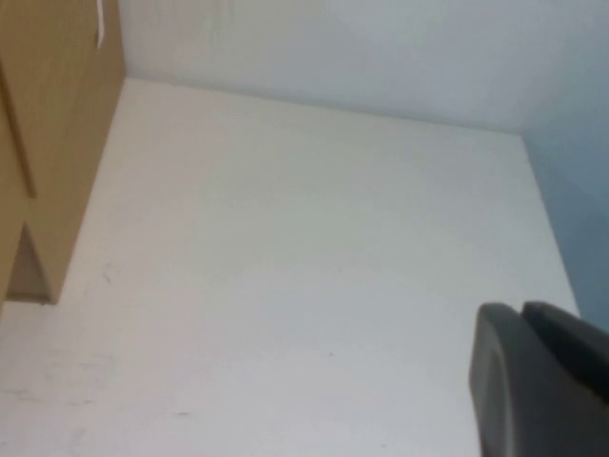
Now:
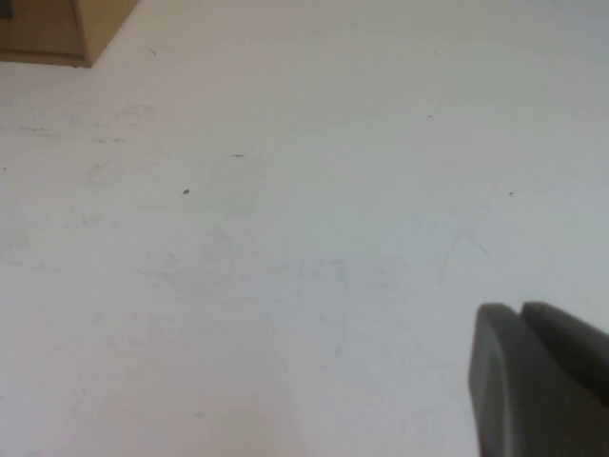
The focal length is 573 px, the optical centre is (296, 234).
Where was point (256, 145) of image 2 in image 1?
[197, 399]
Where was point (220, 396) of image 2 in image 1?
out of view
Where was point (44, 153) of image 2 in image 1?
[31, 423]
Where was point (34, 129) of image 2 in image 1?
[19, 393]
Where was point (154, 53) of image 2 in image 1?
[109, 279]
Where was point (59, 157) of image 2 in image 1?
[44, 427]
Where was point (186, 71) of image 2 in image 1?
[137, 304]
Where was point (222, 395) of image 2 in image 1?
out of view
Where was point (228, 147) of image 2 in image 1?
[176, 404]
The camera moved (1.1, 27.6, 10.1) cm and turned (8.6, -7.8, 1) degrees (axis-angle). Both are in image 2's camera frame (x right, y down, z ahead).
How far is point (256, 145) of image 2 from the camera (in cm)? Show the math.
Same point in image 1: (197, 399)
Lens distortion: small
Without the rotation = (197, 399) rotated by (-8.6, 7.8, -1) degrees = (277, 495)
Shift in y = 495 - 145 = 350 px
Pixels from centre = 495 - 234 = 261 px
Depth = (focal length * move down - pixels from centre * move ahead) / shift = (573 * 27.6 - 261 * 10.1) / 350 = (15814.8 - 2636.1) / 350 = 13178.7 / 350 = 37.7 cm
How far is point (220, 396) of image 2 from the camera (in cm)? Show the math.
Same point in image 1: out of view, so can't triangulate
Depth ~ 24.3 cm
